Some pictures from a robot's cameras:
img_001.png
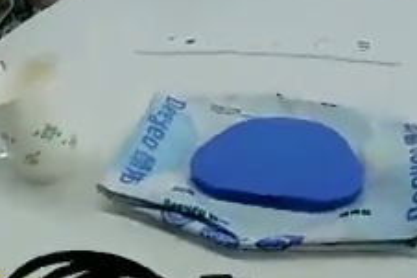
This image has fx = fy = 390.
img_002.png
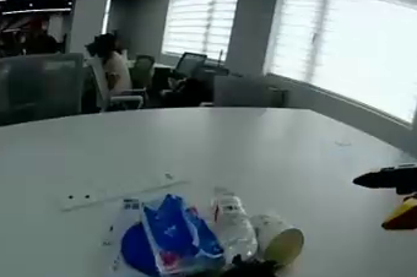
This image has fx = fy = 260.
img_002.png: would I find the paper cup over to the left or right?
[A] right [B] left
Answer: [A] right
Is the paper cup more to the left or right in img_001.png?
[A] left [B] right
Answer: [A] left
